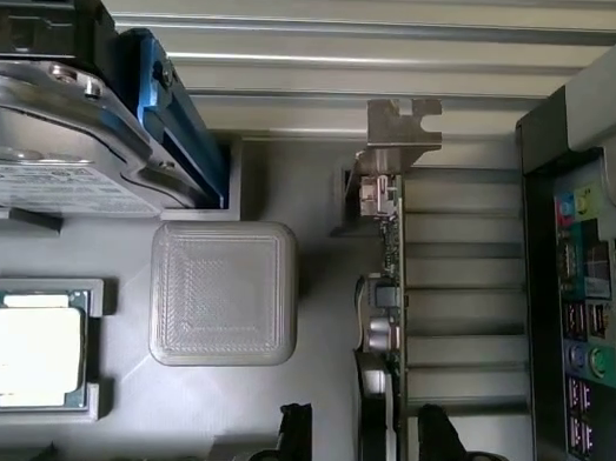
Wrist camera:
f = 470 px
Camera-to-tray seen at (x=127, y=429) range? 0.218 metres.
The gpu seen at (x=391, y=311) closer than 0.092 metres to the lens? No.
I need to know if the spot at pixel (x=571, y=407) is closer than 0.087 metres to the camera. No.
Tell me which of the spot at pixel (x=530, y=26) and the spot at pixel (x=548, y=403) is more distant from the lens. The spot at pixel (x=530, y=26).
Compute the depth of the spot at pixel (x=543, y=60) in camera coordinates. 0.254 metres.
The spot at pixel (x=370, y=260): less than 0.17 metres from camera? No.
